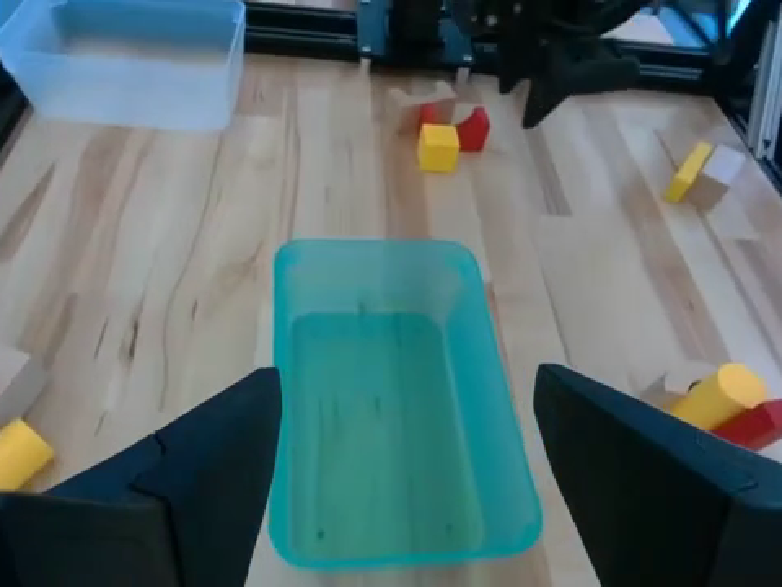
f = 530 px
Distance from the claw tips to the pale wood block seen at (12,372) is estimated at 0.277 meters.
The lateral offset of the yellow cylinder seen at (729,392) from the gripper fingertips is 0.204 meters to the right.
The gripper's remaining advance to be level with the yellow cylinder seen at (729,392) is 0.171 meters.
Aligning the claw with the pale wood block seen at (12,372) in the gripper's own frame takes 0.206 meters to the left and 0.084 meters down.
